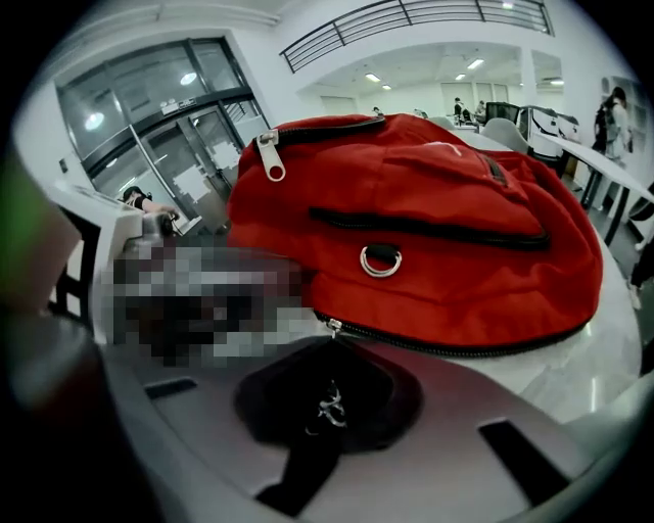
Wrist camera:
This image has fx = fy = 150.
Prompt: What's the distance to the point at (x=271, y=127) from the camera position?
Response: about 2.791 m

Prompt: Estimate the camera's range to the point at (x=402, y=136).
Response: about 0.161 m

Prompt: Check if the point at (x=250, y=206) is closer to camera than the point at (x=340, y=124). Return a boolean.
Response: false

